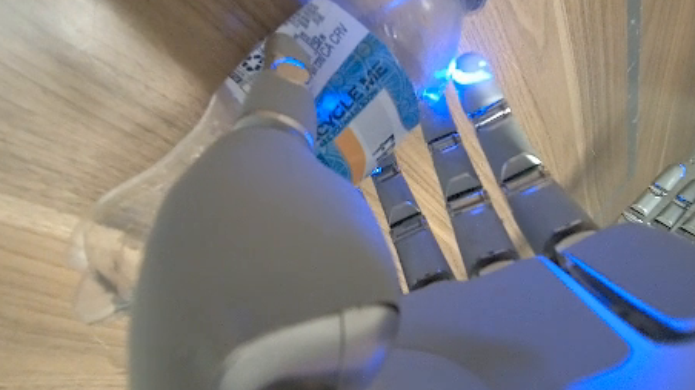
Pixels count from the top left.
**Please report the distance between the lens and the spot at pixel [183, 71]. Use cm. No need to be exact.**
15 cm

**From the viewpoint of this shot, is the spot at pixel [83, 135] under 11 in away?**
yes

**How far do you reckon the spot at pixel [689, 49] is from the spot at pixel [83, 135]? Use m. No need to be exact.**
0.63 m

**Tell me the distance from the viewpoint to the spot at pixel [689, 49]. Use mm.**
427 mm

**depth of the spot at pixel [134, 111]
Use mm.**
143 mm

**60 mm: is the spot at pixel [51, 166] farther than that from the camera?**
yes

